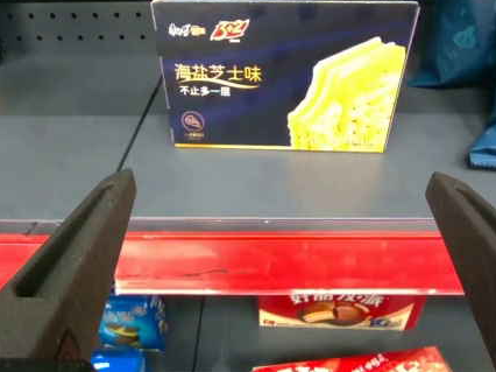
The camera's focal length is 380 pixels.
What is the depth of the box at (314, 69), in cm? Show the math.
Actual size ≈ 18.1 cm
Endpoints: (162, 68), (402, 71)
Size in the image = √((402 - 162)² + (71 - 68)²) = 240 px
Depth = focal length × actual size / size in the image = 380 × 18.1 / 240 = 28.7 cm
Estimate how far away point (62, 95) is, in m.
0.382
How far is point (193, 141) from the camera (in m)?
0.317
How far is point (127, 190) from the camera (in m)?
0.117
